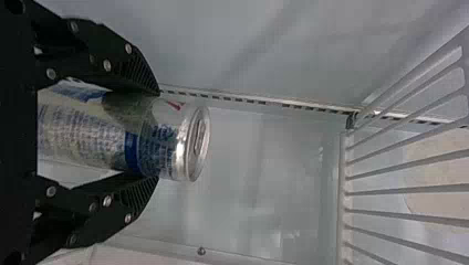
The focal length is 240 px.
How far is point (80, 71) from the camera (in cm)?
11.2
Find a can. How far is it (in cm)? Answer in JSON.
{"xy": [138, 134], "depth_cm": 13.9}
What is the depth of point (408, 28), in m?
0.150
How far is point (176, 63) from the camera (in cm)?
23.3
